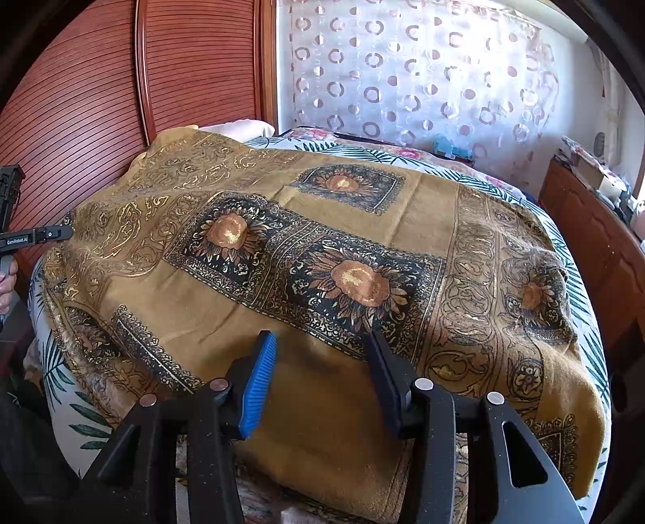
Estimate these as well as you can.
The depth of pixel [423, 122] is 1549 mm.
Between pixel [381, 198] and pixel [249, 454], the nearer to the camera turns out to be pixel [249, 454].
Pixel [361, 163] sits 287 mm from the camera.
